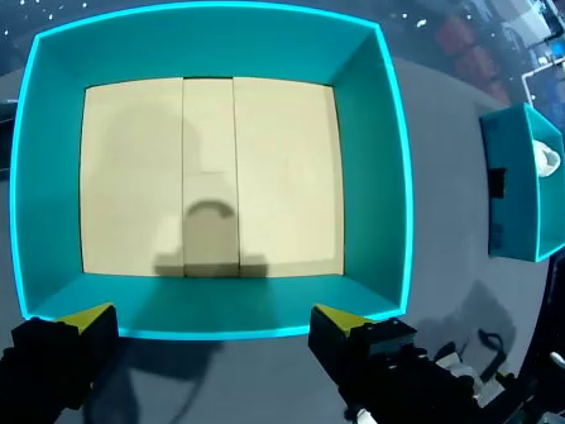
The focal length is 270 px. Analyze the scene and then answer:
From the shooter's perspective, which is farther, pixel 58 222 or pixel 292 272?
pixel 292 272

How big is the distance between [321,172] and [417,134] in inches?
8.18

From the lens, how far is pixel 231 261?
12.81 inches

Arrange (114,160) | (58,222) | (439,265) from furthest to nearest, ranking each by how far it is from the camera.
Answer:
(439,265) > (114,160) > (58,222)

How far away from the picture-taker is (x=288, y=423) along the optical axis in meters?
0.359

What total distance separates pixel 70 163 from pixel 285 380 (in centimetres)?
43.2

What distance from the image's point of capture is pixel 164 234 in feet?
0.999

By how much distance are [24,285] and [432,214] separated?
56.4 centimetres

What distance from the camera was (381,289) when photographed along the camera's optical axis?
0.273 m

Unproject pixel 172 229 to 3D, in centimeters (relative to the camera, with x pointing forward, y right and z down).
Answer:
(30.7, -13.3, 2.2)

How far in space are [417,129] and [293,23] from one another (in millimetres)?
289

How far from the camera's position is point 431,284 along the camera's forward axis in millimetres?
418

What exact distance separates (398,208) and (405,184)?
2.5 cm

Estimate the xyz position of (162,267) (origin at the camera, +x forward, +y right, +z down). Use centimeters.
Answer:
(30.4, -14.7, 7.0)

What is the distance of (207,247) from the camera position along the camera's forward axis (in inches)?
12.51

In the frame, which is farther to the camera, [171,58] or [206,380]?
[206,380]

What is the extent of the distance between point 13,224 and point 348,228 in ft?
1.265

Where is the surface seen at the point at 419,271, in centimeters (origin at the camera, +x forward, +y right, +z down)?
(40.9, 23.8, 9.8)

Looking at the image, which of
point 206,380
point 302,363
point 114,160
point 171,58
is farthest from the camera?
point 302,363

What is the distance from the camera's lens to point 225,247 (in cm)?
32.3

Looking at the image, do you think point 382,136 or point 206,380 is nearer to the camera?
point 382,136

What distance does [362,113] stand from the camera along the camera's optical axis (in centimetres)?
29.7

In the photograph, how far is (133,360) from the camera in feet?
0.981
